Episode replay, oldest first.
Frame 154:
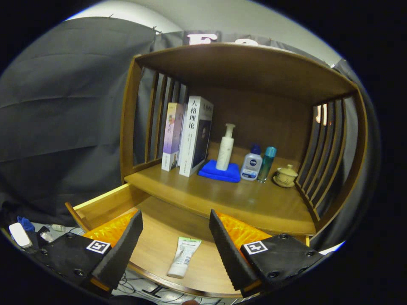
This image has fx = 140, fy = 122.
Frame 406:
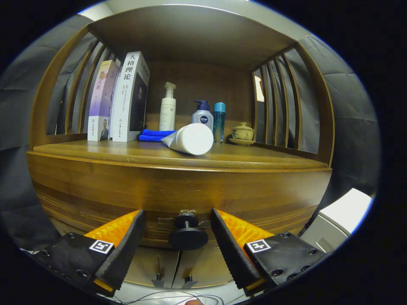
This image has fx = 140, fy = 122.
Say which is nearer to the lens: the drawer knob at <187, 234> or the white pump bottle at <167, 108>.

drawer knob

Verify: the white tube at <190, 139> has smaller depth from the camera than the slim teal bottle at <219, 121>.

yep

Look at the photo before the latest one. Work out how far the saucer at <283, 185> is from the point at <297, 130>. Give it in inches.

10.1

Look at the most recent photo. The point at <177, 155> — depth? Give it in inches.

5.8

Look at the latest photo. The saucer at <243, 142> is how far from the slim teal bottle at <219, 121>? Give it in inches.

4.2

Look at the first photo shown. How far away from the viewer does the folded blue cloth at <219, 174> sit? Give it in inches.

16.8

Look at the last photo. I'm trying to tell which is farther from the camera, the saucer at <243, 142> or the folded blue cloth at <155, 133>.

saucer

